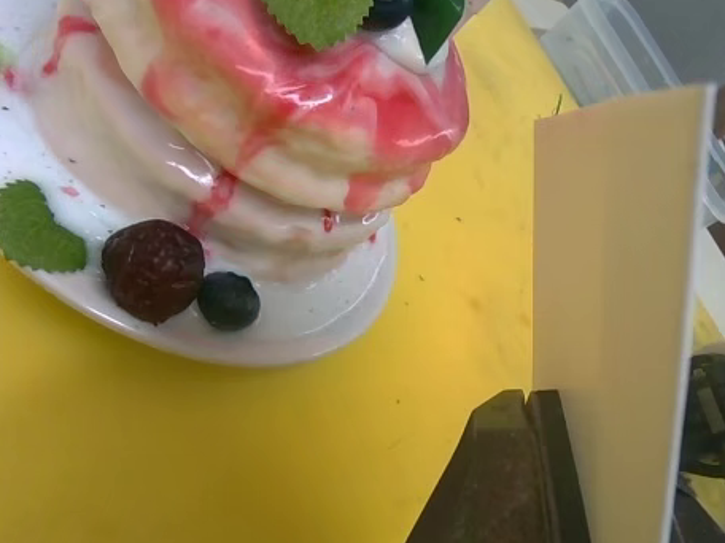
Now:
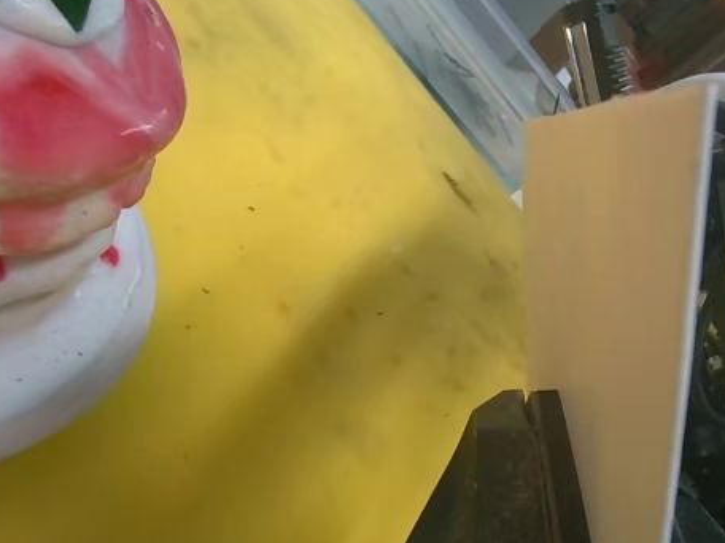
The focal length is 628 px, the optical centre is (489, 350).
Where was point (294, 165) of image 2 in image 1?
[492, 190]
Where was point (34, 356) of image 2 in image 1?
[320, 296]
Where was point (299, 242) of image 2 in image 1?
[490, 253]
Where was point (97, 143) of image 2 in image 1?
[421, 142]
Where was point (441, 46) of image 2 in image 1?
hidden
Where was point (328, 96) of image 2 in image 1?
[522, 137]
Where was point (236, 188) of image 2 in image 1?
[449, 201]
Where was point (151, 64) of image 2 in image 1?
[455, 91]
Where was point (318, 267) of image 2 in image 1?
[503, 277]
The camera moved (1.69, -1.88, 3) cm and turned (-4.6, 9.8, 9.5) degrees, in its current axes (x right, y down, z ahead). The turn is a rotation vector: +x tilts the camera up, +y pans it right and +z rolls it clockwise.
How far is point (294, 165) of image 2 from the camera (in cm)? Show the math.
Same point in image 1: (492, 190)
Lens distortion: small
Without the rotation = (492, 190) rotated by (4.6, -9.8, -9.5) degrees = (351, 143)
Shift in x = 351 − 294 = 57 px
Pixels from centre = 351 − 489 = -138 px
Depth = (focal length × move right − pixels from centre × move ahead) ÷ shift = (628 × 1.69 − (-138) × 3) ÷ 57 = (1061.32 − (-414)) ÷ 57 = 1475.32 ÷ 57 = 25.9 cm
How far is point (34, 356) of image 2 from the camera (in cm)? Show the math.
Same point in image 1: (320, 296)
Lens distortion: small
Without the rotation = (320, 296) rotated by (4.6, -9.8, -9.5) degrees = (185, 280)
Shift in x = 185 − 34 = 151 px
Pixels from centre = 185 − 489 = -304 px
Depth = (focal length × move right − pixels from centre × move ahead) ÷ shift = (628 × 1.69 − (-304) × 3) ÷ 151 = (1061.32 − (-912)) ÷ 151 = 1973.32 ÷ 151 = 13.1 cm
